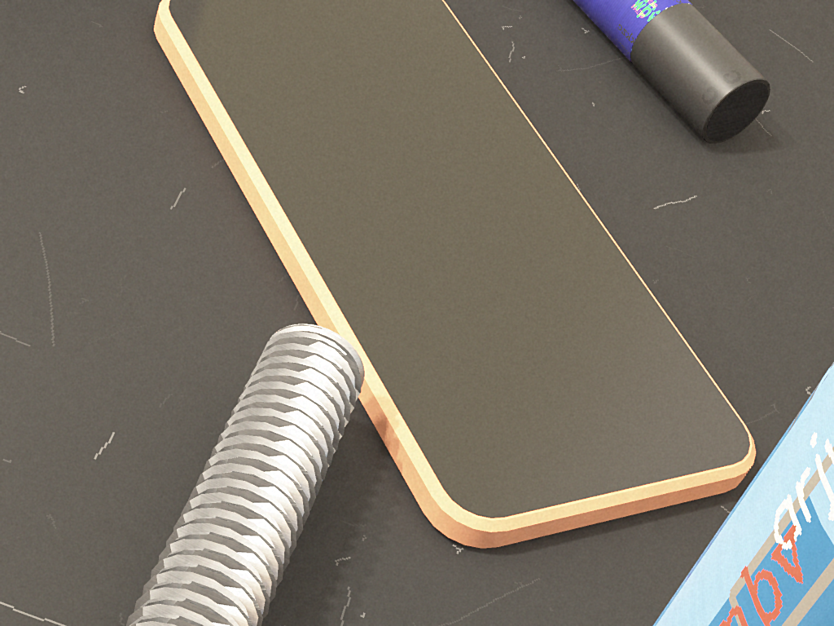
What's the z-distance of the phone @ [454, 266] from the camera? A rough figure will do. Answer: 375 mm.
So how much further back is the spot at [454, 473] than the spot at [187, 583], then? A rough figure will do. Answer: 53 mm.
Is it the spot at [241, 54] or the spot at [196, 594] that's closer to the camera? Answer: The spot at [196, 594].
What's the as-the-crow-flies distance from the phone @ [454, 266] to the spot at [535, 298]? A rough figure will do. Answer: 18 mm.
Looking at this photo, what's the depth of the spot at [728, 381]? A rough figure will do. Answer: 389 mm.
